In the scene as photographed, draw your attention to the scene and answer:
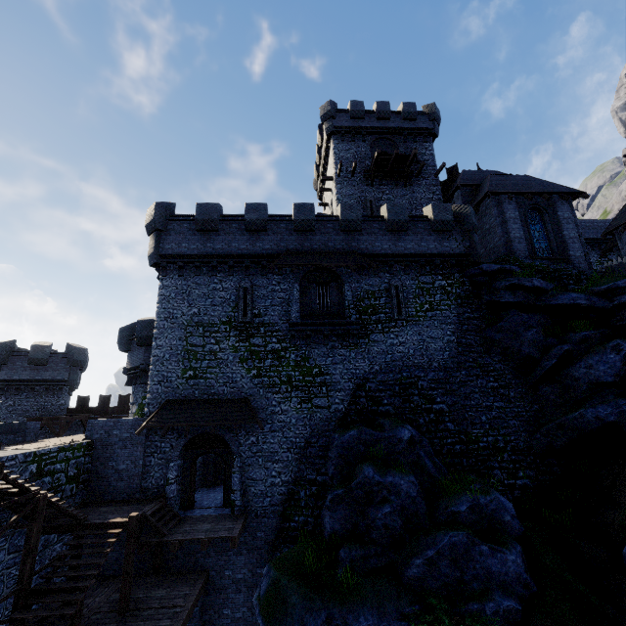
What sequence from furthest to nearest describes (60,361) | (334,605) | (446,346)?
(60,361), (446,346), (334,605)

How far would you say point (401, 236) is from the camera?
20.2 metres

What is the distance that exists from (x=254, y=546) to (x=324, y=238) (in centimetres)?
1713

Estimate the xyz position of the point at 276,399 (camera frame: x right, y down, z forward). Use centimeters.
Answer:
(-203, 479, 1733)

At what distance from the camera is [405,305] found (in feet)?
63.4

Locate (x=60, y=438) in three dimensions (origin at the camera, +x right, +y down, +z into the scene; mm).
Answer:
(-14124, 7021, 17484)

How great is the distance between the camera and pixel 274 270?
19.5 metres

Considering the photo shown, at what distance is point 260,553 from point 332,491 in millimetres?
5321

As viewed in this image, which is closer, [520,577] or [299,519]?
[520,577]

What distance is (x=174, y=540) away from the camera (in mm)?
12633

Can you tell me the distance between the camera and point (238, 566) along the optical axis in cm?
1497

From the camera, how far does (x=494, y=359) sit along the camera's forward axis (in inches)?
717

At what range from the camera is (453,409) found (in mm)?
17172

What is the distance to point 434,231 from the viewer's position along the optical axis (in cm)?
2034

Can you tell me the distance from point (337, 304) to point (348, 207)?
626 cm

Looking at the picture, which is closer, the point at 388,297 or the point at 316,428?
the point at 316,428

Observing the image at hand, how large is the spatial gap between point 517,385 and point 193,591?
61.7ft

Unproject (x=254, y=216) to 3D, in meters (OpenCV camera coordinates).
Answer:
(-3.61, -5.97, 19.39)

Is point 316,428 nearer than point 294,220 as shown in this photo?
Yes

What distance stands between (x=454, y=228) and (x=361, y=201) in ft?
32.0

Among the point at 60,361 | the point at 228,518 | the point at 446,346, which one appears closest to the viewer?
the point at 228,518

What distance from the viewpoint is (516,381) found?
698 inches

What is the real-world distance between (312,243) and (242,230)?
450cm
